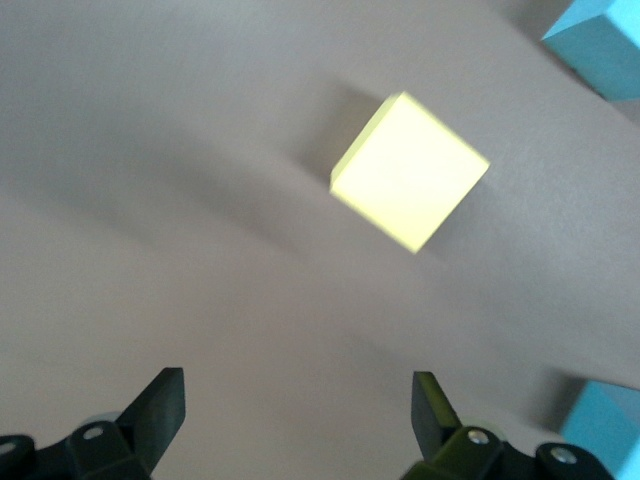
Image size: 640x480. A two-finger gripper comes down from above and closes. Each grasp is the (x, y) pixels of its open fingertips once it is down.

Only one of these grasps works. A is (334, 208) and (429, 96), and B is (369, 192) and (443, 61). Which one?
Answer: A

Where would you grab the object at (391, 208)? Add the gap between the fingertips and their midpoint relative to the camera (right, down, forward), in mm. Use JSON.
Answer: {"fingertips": [[343, 122], [443, 228]], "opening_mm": 89, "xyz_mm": [44, -40, 234]}

